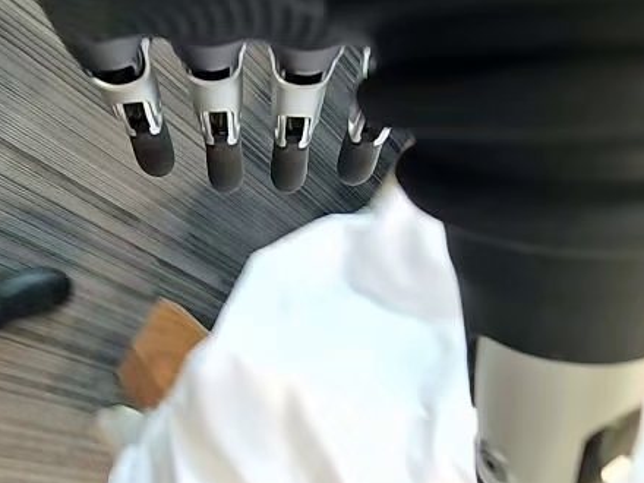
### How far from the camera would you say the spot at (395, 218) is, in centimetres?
The depth is 37.2 centimetres.

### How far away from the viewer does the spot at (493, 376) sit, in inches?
2.9 inches or so.

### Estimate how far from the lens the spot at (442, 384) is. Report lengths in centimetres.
About 28.1 centimetres.

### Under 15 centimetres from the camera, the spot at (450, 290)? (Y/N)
N

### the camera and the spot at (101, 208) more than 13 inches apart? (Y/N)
Y

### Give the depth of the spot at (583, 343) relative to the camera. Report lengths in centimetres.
6.3 centimetres, roughly.

